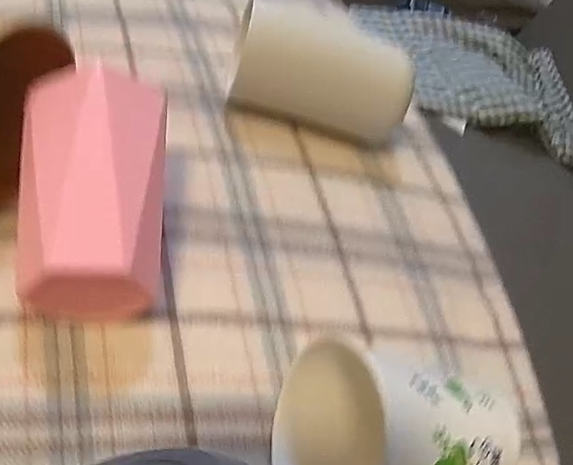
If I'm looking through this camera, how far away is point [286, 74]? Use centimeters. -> 30.0 centimeters
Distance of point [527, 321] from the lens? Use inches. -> 24.9 inches
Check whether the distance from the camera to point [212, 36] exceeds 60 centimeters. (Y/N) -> N
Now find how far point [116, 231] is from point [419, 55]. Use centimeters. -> 86.7 centimeters
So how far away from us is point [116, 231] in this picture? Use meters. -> 0.181 meters
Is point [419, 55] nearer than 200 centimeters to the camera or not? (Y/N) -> Y
